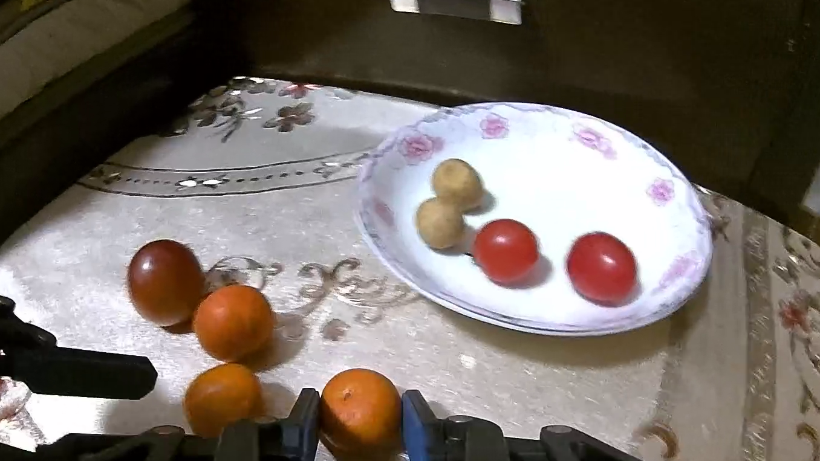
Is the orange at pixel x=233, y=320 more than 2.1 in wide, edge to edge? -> No.
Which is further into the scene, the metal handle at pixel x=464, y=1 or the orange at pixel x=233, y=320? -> That's the metal handle.
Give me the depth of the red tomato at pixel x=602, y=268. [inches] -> Approximately 6.5 in.
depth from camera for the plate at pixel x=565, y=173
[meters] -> Maybe 0.240 m.
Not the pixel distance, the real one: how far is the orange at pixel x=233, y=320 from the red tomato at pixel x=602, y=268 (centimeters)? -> Close to 15.1 cm.
